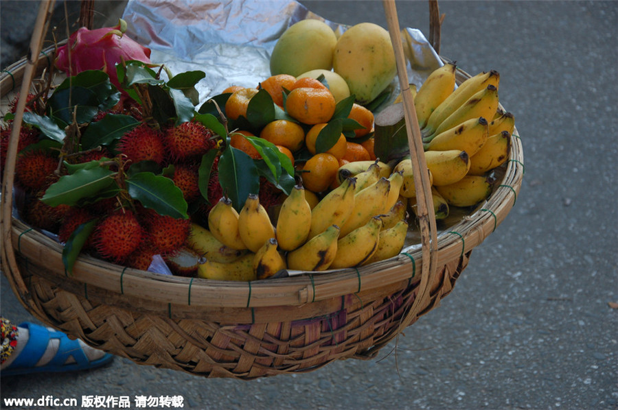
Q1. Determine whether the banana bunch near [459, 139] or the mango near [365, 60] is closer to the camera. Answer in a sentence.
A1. Of the banana bunch near [459, 139] and the mango near [365, 60], the shallower in depth is the banana bunch.

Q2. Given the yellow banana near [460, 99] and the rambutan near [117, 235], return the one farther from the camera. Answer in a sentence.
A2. Checking the yellow banana near [460, 99] against the rambutan near [117, 235], the farther from the camera turns out to be the yellow banana.

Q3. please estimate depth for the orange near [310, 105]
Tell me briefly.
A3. The orange near [310, 105] is at a depth of 851 millimetres.

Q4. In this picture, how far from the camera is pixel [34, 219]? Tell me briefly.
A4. The photo places pixel [34, 219] at a depth of 789 millimetres.

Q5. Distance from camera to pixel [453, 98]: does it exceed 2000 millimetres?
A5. no

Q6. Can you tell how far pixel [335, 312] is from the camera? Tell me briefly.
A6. Measured from the camera, pixel [335, 312] is 753 millimetres away.

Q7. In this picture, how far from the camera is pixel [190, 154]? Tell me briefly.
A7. The distance from the camera to pixel [190, 154] is 785 millimetres.

